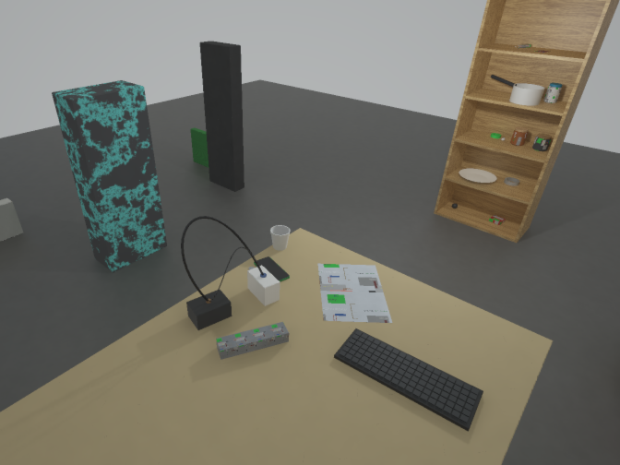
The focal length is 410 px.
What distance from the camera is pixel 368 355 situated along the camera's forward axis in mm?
1154

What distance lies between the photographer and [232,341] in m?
1.130

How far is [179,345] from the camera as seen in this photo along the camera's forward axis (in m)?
1.149

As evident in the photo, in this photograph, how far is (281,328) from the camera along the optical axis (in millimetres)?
1187

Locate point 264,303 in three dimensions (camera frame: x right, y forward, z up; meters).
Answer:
(-0.147, 1.308, -0.226)

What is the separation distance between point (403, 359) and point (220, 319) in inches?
21.11

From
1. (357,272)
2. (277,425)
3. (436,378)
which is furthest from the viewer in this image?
(357,272)

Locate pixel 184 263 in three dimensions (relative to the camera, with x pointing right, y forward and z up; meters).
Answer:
(-0.346, 1.115, -0.086)

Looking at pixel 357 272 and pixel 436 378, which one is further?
pixel 357 272

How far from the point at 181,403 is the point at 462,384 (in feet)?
2.338

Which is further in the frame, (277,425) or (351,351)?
(351,351)

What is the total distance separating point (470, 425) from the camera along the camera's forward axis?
1004mm

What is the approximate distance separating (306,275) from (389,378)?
1.600 ft

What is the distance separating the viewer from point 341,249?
63.86 inches

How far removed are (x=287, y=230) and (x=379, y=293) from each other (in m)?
0.425

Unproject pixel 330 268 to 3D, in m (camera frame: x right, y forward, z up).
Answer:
(0.072, 1.510, -0.133)

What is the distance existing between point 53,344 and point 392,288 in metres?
1.653

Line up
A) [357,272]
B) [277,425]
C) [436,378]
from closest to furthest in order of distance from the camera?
[277,425] < [436,378] < [357,272]

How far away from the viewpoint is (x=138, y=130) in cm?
222.4

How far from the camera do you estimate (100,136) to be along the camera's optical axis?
6.732 feet

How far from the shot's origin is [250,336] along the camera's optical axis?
45.39 inches

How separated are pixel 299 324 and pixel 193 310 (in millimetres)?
321
